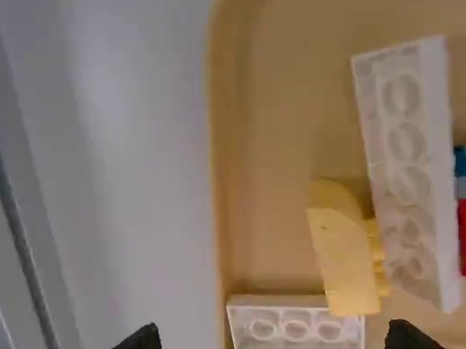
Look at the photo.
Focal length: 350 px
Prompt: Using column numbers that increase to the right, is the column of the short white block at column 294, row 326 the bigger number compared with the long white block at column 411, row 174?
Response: No

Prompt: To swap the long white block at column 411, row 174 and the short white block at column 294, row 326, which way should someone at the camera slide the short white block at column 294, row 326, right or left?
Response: Right

